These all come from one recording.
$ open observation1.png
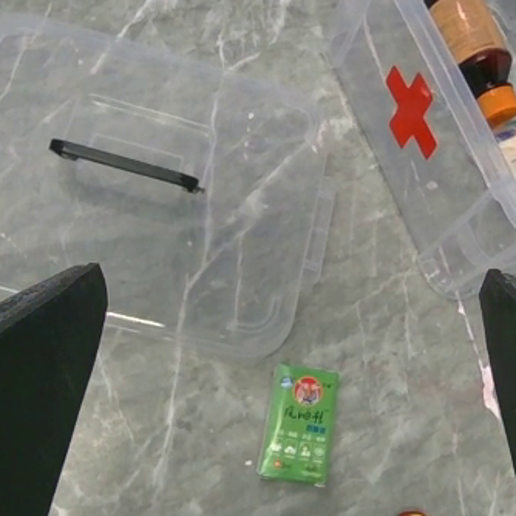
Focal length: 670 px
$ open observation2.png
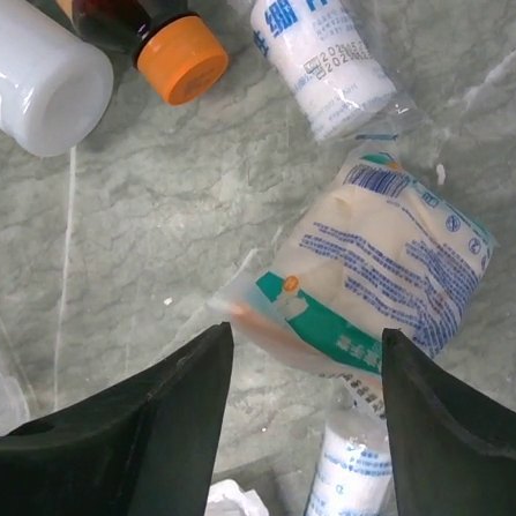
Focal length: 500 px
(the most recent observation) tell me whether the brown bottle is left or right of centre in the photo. left
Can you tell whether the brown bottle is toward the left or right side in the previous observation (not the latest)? right
